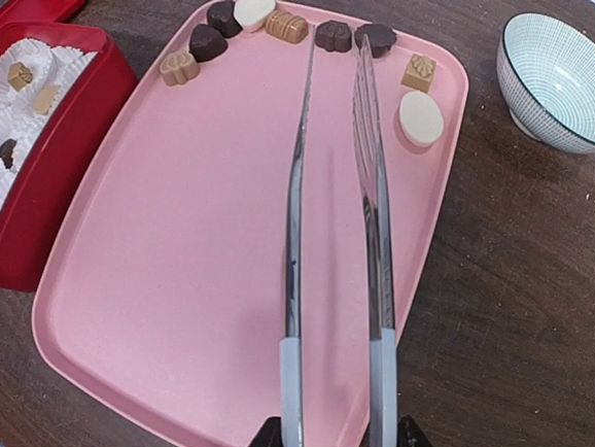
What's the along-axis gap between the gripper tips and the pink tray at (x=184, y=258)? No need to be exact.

0.11 m

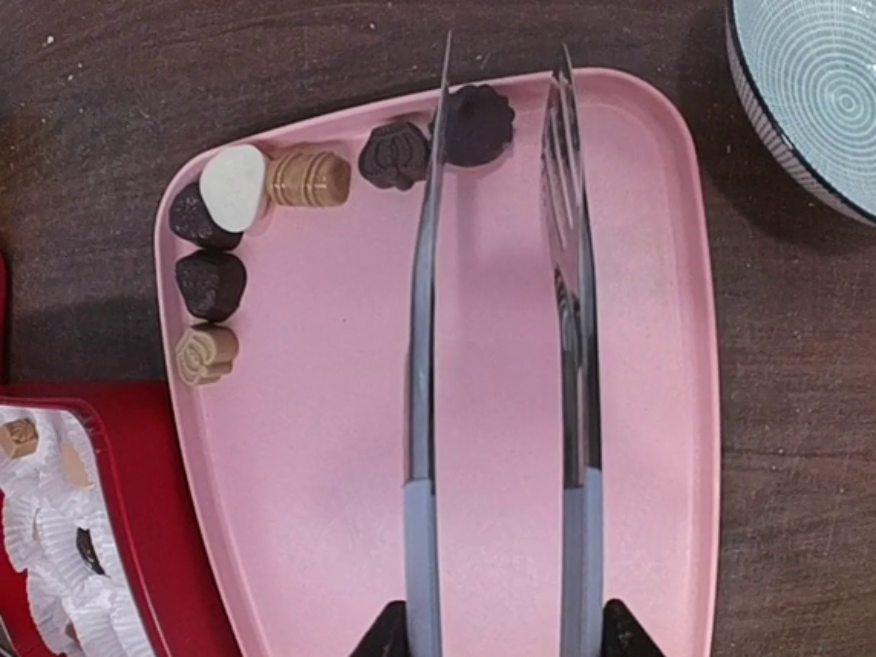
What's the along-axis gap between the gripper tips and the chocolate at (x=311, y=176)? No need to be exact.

0.12 m

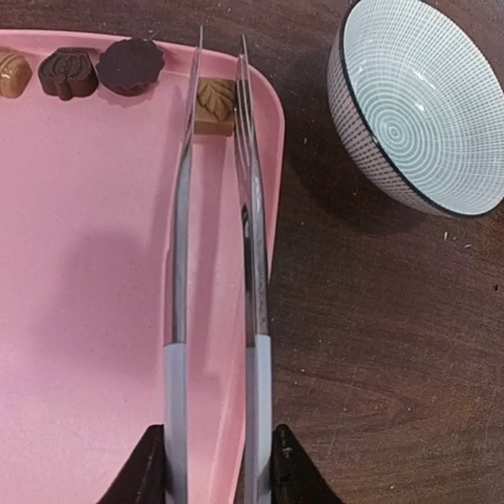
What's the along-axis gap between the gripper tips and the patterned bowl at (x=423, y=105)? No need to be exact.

0.12 m

